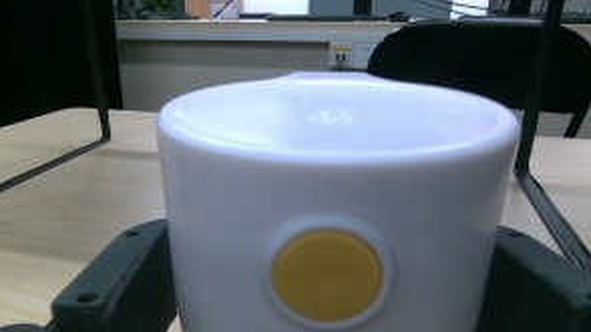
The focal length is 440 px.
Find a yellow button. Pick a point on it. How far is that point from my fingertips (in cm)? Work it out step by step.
Where the fingertips would meet: at (312, 244), depth: about 11.2 cm
Yellow button: at (328, 268), depth: about 5.9 cm
Ahead = object depth - fingertip depth = 5.9 - 11.2 = -5.3 cm
Right of the fingertips: about -0.2 cm
Down from the fingertips: about 0.0 cm
Total distance = sqrt(ahead^2 + right^2 + down^2) = sqrt((-5.3)^2 + (-0.2)^2 + 0.0^2) = 5.3 cm
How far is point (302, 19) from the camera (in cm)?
161.1
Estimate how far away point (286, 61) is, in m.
1.582
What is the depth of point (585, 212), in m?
0.344
